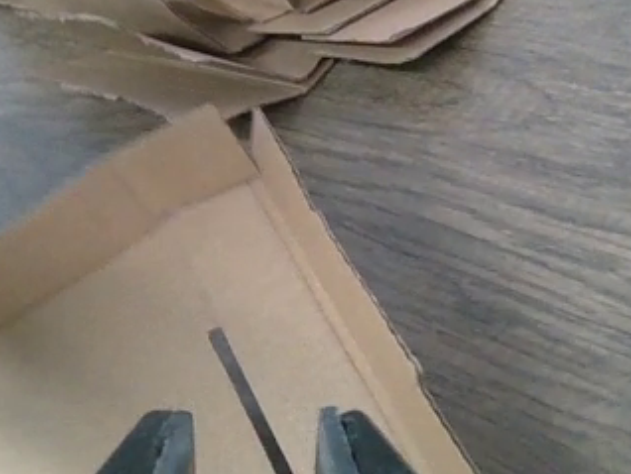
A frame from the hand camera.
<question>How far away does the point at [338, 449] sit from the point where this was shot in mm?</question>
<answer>86 millimeters.</answer>
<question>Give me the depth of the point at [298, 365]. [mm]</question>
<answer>255 millimeters.</answer>
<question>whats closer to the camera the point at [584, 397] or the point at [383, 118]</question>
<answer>The point at [584, 397].</answer>
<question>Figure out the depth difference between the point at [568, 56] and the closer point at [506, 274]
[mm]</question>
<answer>48 millimeters.</answer>
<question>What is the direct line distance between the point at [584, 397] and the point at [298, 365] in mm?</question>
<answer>86 millimeters.</answer>
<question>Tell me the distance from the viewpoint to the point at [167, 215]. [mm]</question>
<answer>321 millimeters.</answer>
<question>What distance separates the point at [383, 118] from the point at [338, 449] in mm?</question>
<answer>246 millimeters.</answer>
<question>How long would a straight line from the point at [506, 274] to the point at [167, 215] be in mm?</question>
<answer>143 millimeters.</answer>
